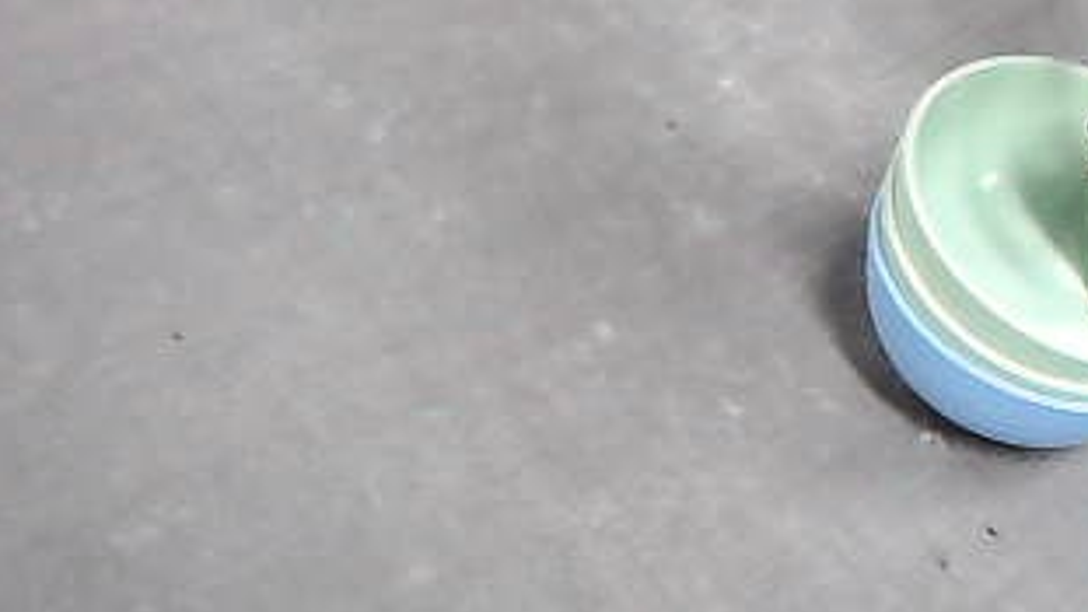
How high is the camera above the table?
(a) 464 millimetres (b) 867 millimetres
a
